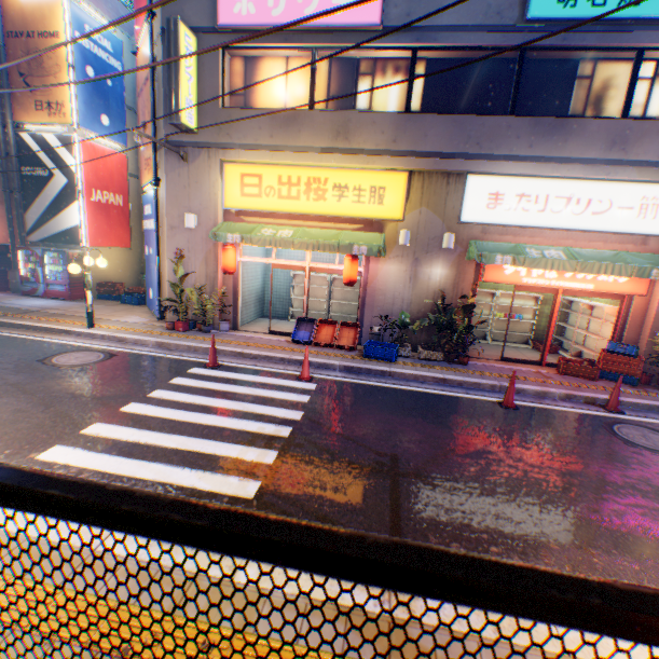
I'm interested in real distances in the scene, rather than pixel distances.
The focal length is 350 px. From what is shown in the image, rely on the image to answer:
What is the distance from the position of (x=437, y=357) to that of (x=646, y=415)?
4889mm

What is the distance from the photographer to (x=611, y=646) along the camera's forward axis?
8.95 ft

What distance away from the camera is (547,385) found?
8.83 m

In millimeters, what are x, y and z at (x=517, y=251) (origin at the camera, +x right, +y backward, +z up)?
(5133, -9355, 2119)

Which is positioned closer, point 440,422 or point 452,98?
point 440,422

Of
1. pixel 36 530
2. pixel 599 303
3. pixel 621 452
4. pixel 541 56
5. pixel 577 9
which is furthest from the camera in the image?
pixel 599 303

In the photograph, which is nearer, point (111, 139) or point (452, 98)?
point (452, 98)

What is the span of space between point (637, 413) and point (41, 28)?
75.5ft

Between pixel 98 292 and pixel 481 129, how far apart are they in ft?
52.3

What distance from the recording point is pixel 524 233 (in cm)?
1003

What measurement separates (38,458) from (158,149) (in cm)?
1050

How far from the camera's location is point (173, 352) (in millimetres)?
9784

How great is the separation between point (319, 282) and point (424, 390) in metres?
7.16

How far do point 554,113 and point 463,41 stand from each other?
10.4 ft

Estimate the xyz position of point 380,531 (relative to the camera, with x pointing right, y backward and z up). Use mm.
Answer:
(595, -4000, -2349)

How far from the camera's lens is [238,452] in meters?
5.33

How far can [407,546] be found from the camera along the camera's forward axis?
0.77 meters

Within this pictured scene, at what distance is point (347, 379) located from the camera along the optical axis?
878cm

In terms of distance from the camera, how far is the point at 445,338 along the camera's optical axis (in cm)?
1024

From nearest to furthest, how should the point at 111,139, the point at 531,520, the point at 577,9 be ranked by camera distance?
the point at 531,520 < the point at 577,9 < the point at 111,139

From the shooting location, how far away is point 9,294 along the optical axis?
49.2ft

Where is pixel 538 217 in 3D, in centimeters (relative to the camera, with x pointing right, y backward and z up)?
(582, -951, 311)

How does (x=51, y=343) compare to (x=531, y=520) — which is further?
(x=51, y=343)
